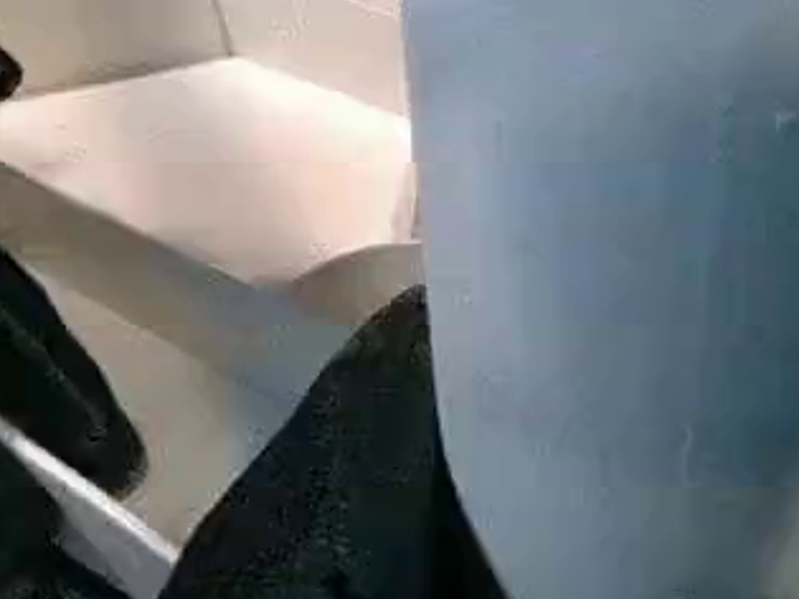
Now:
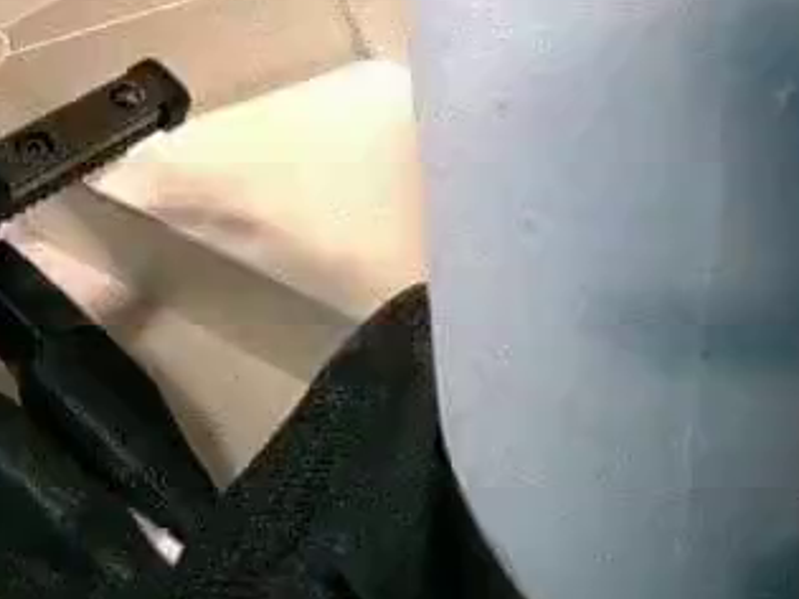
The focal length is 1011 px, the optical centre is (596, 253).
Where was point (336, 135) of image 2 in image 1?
[171, 128]
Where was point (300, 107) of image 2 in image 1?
[133, 102]
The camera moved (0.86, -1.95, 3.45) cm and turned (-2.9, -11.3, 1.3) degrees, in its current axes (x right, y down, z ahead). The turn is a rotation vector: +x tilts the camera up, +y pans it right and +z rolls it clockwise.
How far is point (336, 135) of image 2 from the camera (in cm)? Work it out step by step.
Match in image 1: (171, 128)
Lens distortion: small
Without the rotation = (171, 128) rotated by (2.9, 11.3, -1.3) degrees = (385, 92)
Parallax in x = 385 − 336 = 49 px
Pixels from centre = 385 − 596 = -211 px
Depth = (focal length × move right − pixels from centre × move ahead) / parallax = (1011 × 0.86 − (-211) × 3.45) / 49 = (869.46 − (-727.95)) / 49 = 1597.41 / 49 = 32.6 cm
